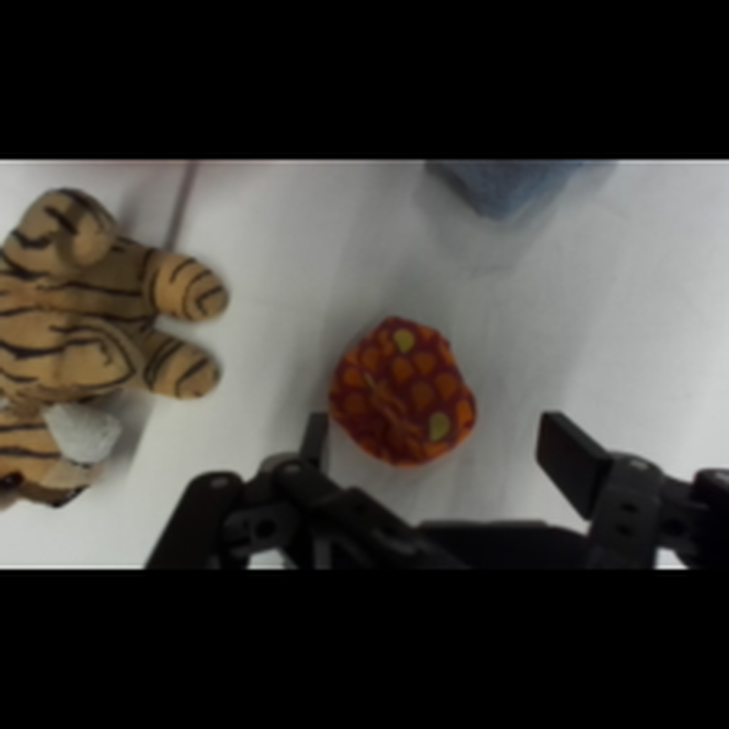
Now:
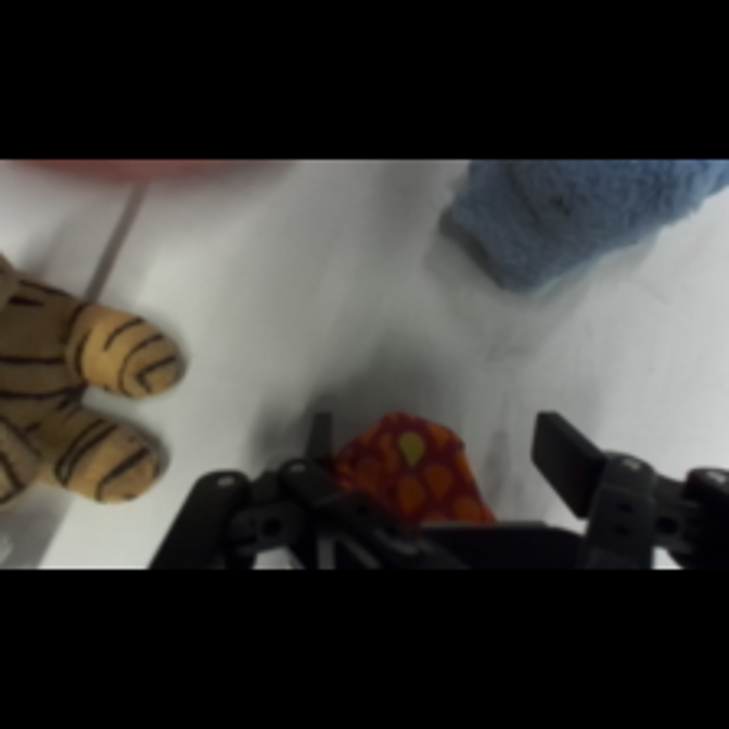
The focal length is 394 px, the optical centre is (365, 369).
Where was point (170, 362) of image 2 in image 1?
[218, 292]
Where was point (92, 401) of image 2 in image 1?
[162, 327]
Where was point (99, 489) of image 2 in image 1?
[177, 387]
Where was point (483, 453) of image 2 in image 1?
[470, 355]
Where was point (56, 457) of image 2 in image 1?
[144, 364]
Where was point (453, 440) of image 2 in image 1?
[439, 337]
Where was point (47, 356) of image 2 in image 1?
[130, 289]
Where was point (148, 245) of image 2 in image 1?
[190, 201]
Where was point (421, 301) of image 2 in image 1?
[412, 231]
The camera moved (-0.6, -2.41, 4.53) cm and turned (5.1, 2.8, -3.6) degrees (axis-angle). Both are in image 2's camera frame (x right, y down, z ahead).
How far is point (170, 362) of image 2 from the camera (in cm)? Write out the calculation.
Match in image 1: (218, 292)
Lens distortion: small
With the camera's turn undone = (218, 292) rotated by (-5.1, -2.8, 3.6) degrees = (202, 317)
Disparity in y = 317 − 362 = -45 px
Pixels from centre = 317 − 369 = -52 px
Depth = (focal length × move down − pixels from centre × move ahead) ÷ disparity = (394 × (-2.41) − (-52) × 4.53) ÷ (-45) = (-949.54 − (-235.56)) ÷ (-45) = -713.98 ÷ (-45) = 15.9 cm
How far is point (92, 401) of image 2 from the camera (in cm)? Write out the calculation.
Match in image 1: (162, 327)
Lens distortion: small
With the camera's turn undone = (162, 327) rotated by (-5.1, -2.8, 3.6) degrees = (141, 348)
Disparity in y = 348 − 401 = -53 px
Pixels from centre = 348 − 369 = -21 px
Depth = (focal length × move down − pixels from centre × move ahead) ÷ disparity = (394 × (-2.41) − (-21) × 4.53) ÷ (-53) = (-949.54 − (-95.13)) ÷ (-53) = -854.41 ÷ (-53) = 16.1 cm
